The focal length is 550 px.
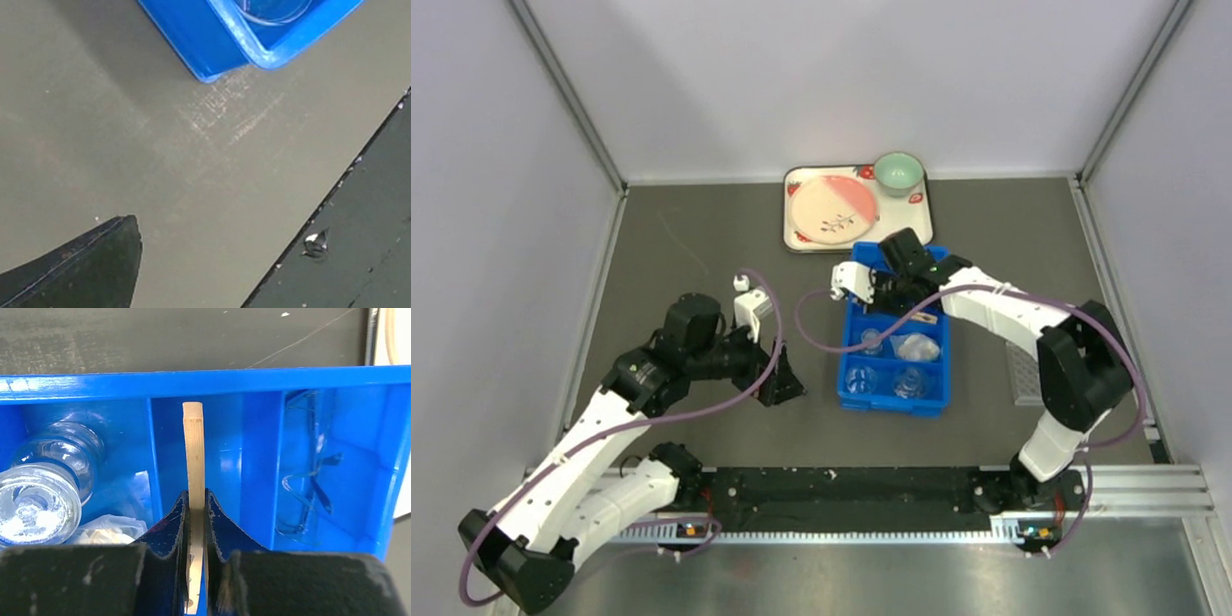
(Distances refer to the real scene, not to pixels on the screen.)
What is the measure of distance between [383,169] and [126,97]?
0.184 m

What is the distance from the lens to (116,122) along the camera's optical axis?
0.317 metres

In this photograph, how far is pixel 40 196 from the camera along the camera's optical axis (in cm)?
30.2

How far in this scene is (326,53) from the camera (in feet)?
1.199

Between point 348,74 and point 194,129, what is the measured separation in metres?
0.118

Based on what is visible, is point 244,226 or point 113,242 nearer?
point 113,242

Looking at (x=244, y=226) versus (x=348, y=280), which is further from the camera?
(x=348, y=280)

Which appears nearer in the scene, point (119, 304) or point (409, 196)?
point (119, 304)

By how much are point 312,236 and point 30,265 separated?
26.8 cm

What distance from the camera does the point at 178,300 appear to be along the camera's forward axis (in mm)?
327

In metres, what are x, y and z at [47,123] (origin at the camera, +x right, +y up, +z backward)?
(-0.081, 0.016, -0.304)

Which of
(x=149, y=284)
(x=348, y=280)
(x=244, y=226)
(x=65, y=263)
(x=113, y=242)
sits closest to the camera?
(x=65, y=263)

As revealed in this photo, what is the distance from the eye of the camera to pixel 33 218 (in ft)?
0.987

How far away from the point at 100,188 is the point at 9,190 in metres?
0.045

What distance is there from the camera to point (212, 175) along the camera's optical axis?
13.21 inches

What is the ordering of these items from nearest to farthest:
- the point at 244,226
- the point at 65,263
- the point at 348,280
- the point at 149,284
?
1. the point at 65,263
2. the point at 149,284
3. the point at 244,226
4. the point at 348,280

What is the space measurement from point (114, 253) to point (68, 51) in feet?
0.645

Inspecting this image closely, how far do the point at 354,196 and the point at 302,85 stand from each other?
84 millimetres

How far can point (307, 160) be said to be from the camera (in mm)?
358

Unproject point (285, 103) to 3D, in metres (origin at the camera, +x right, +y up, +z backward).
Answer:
(0.052, 0.032, -0.354)

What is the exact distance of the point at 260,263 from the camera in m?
0.345

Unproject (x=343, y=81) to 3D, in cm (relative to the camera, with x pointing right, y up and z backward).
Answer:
(9.5, 5.0, -37.0)

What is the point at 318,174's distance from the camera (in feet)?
1.186
